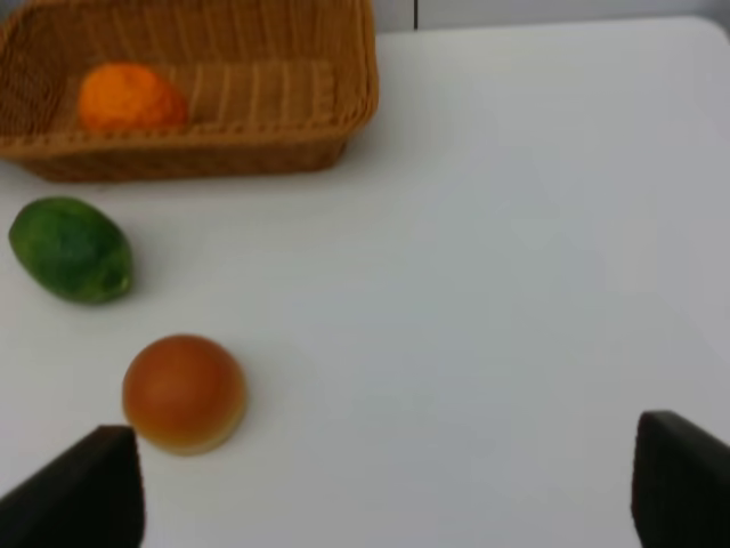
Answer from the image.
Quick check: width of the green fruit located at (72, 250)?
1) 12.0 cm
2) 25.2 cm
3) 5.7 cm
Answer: 3)
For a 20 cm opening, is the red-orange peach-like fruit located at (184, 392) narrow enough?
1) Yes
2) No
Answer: 1)
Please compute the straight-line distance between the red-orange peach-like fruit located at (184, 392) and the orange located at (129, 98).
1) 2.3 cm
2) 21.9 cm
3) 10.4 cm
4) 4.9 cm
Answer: 2)
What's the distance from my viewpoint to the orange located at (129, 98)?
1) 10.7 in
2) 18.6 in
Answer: 2)
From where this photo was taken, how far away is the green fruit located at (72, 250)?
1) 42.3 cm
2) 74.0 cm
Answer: 1)
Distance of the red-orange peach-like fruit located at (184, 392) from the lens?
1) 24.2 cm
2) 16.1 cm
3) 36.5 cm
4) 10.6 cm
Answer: 3)
